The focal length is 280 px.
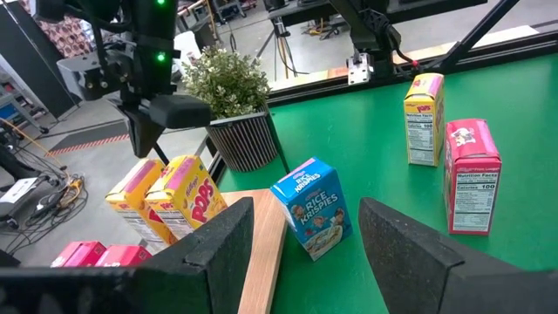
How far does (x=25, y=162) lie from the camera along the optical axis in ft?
10.550

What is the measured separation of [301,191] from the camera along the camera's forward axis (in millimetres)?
317

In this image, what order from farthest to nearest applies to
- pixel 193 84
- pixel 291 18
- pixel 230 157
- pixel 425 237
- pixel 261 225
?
pixel 291 18
pixel 230 157
pixel 193 84
pixel 261 225
pixel 425 237

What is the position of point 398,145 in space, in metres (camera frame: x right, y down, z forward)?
(0.210, -0.026, 0.504)

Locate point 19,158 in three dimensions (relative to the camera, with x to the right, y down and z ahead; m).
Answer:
(-3.136, -0.014, 3.346)

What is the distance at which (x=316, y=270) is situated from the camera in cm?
36.8

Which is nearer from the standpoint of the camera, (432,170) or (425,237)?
(425,237)

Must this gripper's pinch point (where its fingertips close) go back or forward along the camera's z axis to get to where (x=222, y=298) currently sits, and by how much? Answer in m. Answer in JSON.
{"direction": "back", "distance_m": 0.040}

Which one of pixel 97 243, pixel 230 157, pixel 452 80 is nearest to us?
pixel 97 243

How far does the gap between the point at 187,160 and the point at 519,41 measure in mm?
742

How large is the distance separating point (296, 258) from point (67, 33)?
6081 millimetres

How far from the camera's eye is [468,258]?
0.061m

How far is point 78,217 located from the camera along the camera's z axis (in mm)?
2268

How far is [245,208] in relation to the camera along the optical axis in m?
0.094

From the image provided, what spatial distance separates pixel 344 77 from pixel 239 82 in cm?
36.8

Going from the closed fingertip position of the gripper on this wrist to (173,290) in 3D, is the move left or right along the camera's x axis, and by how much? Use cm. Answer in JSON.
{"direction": "left", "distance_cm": 2.7}

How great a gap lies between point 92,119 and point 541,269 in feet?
16.297

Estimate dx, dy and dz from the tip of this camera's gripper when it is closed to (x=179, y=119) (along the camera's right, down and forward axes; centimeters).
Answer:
(-11.6, -6.0, 18.3)

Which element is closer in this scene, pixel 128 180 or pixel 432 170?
pixel 128 180

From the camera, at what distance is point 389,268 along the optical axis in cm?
8.2

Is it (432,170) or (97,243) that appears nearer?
(97,243)

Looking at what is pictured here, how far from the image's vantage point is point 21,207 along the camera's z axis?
2617mm

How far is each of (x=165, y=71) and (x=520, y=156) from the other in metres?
0.499

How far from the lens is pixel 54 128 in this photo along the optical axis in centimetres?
435.9

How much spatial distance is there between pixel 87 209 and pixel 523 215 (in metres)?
2.752

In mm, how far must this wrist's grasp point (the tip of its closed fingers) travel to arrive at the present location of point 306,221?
237

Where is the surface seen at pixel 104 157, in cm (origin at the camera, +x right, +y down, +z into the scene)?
(-190.2, -2.2, 300.8)
